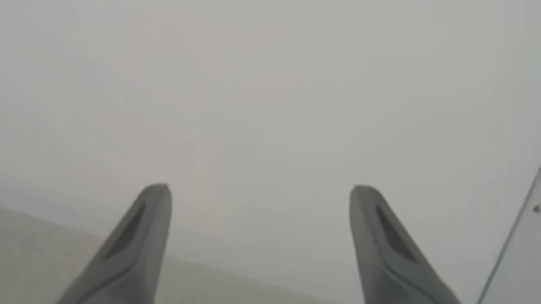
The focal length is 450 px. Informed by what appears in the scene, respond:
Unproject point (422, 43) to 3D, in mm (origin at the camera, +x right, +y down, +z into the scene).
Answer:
(171, -122, 511)

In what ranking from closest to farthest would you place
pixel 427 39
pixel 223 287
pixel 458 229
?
pixel 223 287 → pixel 427 39 → pixel 458 229

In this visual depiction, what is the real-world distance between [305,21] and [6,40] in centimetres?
37.6

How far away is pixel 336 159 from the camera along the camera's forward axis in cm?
56.1

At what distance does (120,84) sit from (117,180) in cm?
13.1

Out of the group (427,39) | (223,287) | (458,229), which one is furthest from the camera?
(458,229)

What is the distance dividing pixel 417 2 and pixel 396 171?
0.646 feet

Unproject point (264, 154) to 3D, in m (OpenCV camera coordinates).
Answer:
(-0.007, 0.003, 0.569)

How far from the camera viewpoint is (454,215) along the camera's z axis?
56.6 cm

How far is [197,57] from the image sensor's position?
542 millimetres

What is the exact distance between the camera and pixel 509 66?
508mm

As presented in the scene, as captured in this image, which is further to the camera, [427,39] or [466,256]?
[466,256]

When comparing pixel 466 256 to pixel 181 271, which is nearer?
pixel 181 271

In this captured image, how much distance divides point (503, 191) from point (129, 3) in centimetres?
50.2

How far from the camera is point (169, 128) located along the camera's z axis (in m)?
0.571

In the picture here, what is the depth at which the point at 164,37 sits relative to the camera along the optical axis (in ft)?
1.768

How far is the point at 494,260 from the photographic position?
1.897ft

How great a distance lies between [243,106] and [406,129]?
0.197 meters

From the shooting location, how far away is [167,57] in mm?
545

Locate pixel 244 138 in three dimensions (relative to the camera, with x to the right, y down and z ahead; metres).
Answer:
(-0.033, -0.018, 0.565)

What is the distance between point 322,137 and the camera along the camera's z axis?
0.555 metres

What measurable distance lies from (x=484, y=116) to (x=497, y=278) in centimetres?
24.2

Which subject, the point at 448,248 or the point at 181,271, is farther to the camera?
the point at 448,248
